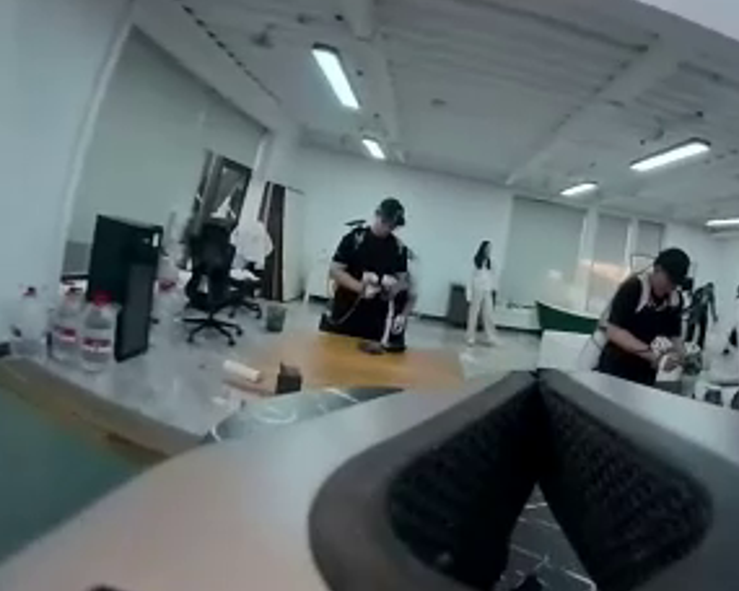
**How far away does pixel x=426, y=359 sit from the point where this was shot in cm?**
243 centimeters

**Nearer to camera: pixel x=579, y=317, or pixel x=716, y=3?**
pixel x=716, y=3

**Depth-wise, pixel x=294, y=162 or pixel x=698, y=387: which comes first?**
pixel x=698, y=387

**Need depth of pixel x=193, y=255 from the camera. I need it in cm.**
463 centimeters

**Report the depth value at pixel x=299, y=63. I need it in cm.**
404 centimeters

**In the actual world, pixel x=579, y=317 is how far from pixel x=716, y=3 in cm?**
518 centimeters

